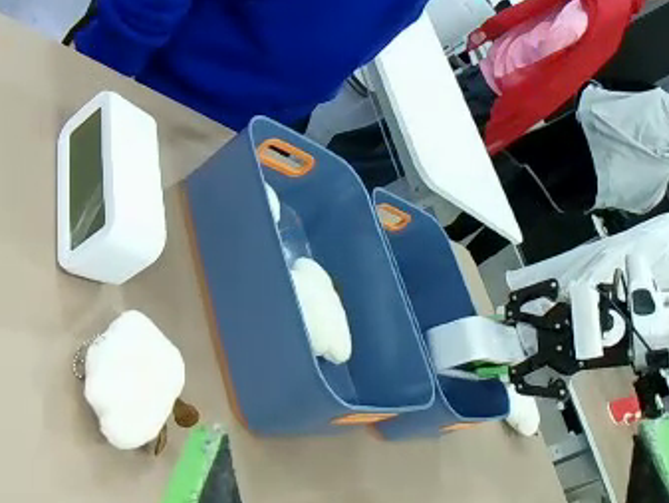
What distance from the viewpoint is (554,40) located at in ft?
7.843

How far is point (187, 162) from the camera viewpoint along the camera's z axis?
2.282 feet

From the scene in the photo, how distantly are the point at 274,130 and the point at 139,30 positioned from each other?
0.534 feet

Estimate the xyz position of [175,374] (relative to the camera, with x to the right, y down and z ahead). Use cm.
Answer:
(-11.5, 8.7, 50.3)

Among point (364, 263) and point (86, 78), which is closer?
point (86, 78)

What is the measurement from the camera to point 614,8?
2.289 meters

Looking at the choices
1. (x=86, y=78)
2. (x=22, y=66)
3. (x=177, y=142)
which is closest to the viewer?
(x=22, y=66)

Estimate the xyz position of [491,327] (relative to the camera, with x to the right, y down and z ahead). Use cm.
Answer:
(16.9, 8.2, 76.4)

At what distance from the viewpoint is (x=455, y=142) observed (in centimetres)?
167.9

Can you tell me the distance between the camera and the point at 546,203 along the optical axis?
4.125 m

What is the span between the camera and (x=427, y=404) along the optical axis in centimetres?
66.3

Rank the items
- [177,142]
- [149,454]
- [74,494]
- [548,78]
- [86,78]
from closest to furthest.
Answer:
[74,494] < [149,454] < [86,78] < [177,142] < [548,78]

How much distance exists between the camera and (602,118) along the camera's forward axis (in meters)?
3.316

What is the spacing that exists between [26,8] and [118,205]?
63.57 inches

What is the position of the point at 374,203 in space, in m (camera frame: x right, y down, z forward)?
(0.046, -0.056, 0.839)

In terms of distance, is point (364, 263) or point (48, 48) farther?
point (364, 263)

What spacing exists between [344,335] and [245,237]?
18.4 centimetres

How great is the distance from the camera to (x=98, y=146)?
1.661 ft

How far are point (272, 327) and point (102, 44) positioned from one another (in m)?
0.327

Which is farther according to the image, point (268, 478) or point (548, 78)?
point (548, 78)

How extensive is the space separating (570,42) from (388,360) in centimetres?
198.2

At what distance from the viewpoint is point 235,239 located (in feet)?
1.992

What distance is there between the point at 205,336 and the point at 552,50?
2149mm
